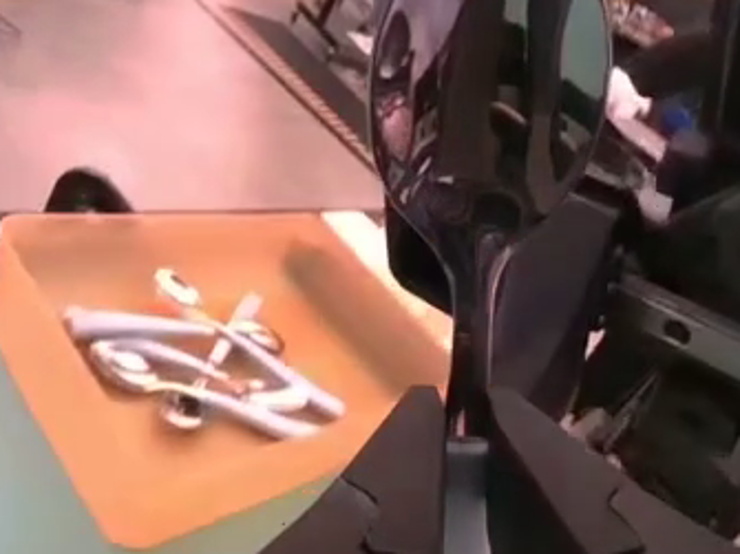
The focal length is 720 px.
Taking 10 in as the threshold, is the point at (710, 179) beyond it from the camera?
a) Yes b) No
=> b)
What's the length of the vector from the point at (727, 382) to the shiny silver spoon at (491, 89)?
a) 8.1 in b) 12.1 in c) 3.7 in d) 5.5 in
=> c)
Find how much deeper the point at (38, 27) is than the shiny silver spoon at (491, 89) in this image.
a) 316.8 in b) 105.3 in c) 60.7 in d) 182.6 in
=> b)
